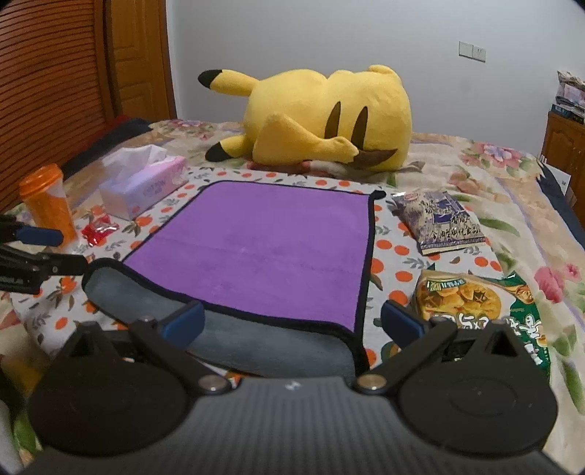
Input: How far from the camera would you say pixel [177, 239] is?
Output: around 339 mm
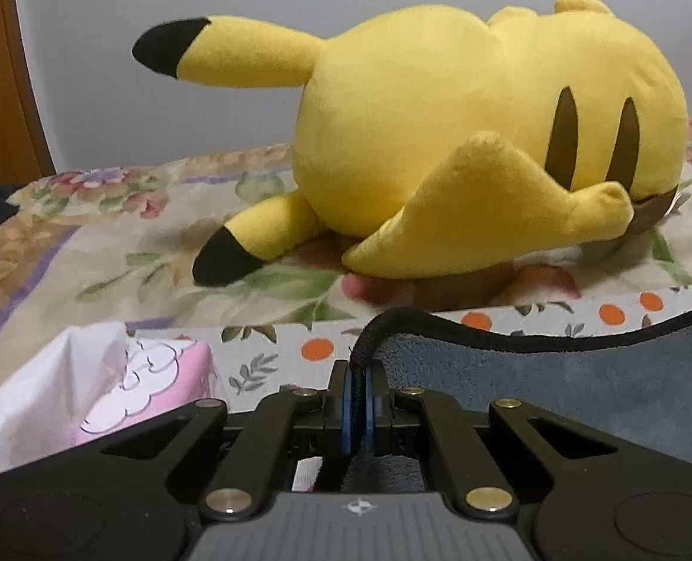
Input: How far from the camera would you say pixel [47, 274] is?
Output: around 406 mm
